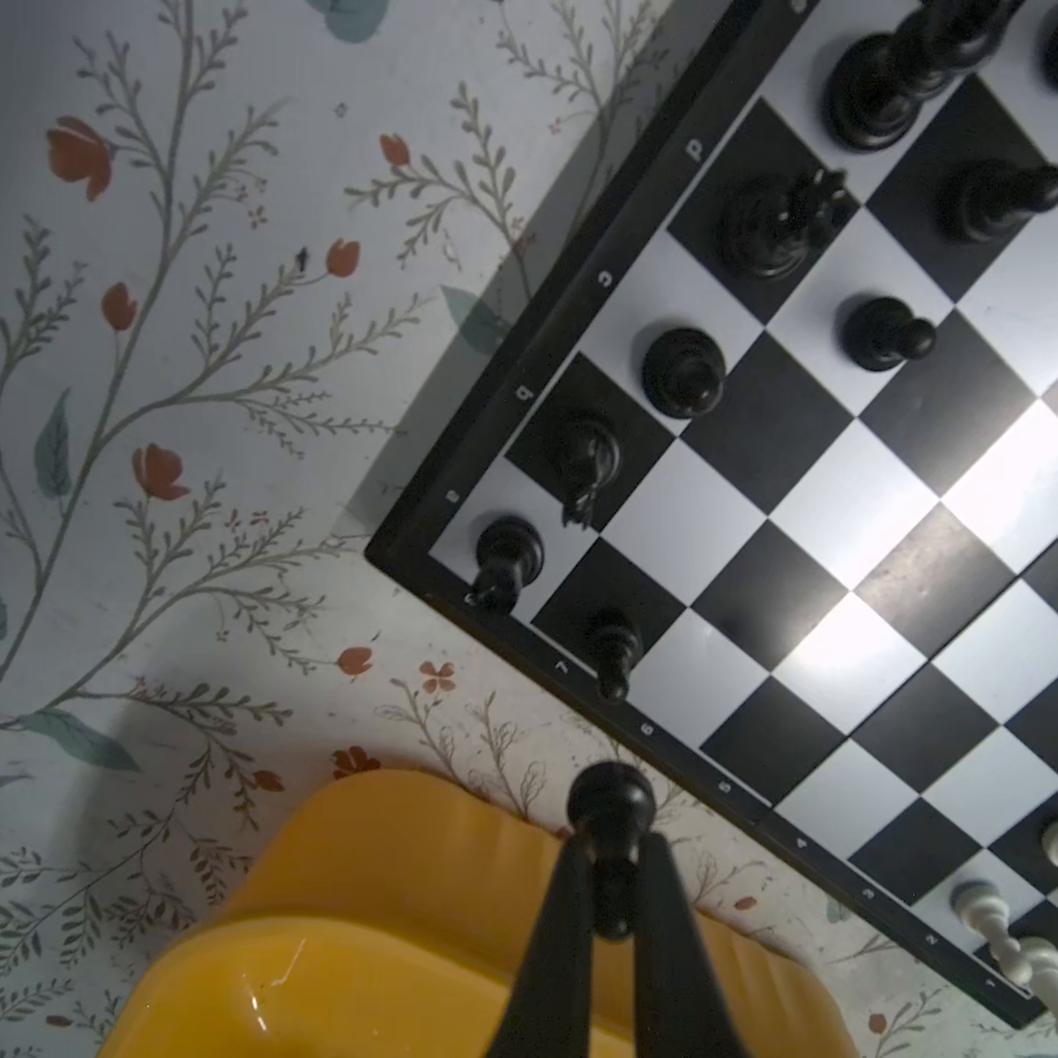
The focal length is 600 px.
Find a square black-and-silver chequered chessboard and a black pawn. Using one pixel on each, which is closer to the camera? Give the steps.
Square black-and-silver chequered chessboard: at (954, 575), depth ≈ 16.2 cm
Black pawn: at (1001, 192), depth ≈ 12.2 cm
Comparison: 12.2 < 16.2
Closer to the camera: black pawn
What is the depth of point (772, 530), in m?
0.16
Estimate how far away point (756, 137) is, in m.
0.13
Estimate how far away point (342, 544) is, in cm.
17.7
